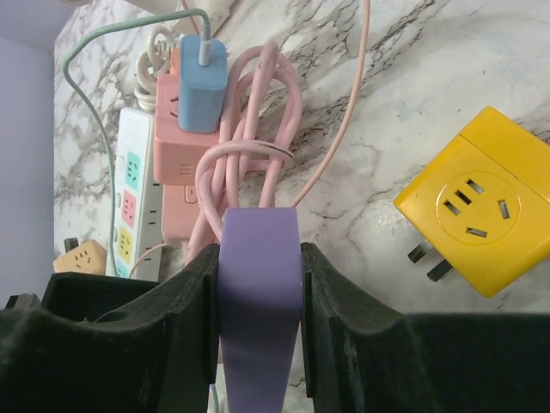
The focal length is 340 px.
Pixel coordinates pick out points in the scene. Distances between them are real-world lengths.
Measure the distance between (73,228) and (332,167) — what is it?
1.776 feet

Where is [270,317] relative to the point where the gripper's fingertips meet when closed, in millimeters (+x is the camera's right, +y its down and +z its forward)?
(4, 20, -26)

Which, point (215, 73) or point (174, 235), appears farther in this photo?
point (174, 235)

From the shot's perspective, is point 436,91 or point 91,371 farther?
point 436,91

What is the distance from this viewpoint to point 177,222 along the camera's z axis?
264 mm

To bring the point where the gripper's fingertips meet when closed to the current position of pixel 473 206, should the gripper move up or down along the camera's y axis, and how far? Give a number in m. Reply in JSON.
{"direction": "up", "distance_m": 0.020}

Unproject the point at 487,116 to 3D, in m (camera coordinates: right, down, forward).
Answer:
(0.088, -0.039, 0.140)

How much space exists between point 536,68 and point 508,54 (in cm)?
1.7

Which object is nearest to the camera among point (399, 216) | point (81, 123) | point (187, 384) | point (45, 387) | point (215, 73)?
point (45, 387)

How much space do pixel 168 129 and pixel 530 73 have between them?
215 millimetres

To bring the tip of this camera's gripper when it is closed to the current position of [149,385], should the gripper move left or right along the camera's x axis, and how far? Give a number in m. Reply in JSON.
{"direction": "left", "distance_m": 0.017}

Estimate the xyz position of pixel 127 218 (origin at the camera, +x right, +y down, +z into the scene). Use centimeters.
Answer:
(-17.1, 1.2, 38.5)

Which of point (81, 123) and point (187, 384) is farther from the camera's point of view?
point (81, 123)

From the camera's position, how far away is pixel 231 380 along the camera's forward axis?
158mm

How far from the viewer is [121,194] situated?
0.393 m

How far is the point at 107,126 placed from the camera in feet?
1.745

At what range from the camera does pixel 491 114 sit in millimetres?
140

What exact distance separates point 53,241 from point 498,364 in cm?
85.4

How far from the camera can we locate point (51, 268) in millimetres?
706

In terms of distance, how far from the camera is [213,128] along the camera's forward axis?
0.229 metres

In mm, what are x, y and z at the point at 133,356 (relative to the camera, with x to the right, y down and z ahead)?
(-22, 23, 52)

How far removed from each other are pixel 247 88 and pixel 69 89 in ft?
1.987

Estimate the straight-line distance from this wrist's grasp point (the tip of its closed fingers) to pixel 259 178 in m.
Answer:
0.165

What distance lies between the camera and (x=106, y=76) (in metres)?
0.546

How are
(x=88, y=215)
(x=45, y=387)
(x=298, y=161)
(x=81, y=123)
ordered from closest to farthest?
(x=45, y=387)
(x=298, y=161)
(x=88, y=215)
(x=81, y=123)

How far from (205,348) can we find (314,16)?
0.889 feet

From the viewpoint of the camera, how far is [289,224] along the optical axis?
0.137m
